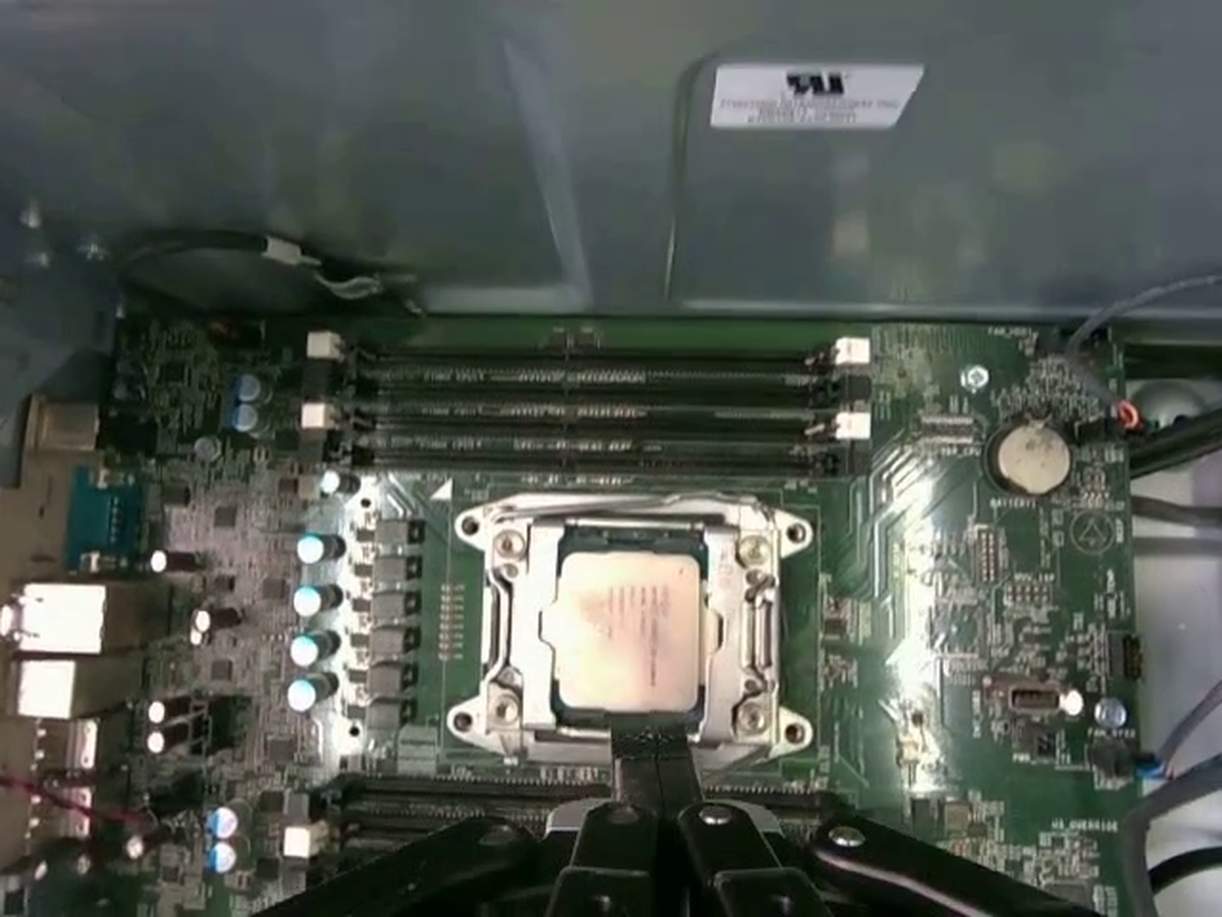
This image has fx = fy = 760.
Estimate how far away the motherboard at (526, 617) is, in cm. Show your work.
Physical size ≈ 28.0 cm
Opposite edges: (165, 616), (1133, 621)
Size in the image = √((1133 − 165)² + (621 − 616)²) = 968 px
Distance from the camera = focal length × physical size / size in the image = 760 × 28.0 / 968 = 22.0 cm
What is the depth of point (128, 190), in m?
0.155
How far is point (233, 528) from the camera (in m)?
0.225
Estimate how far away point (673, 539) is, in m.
0.214
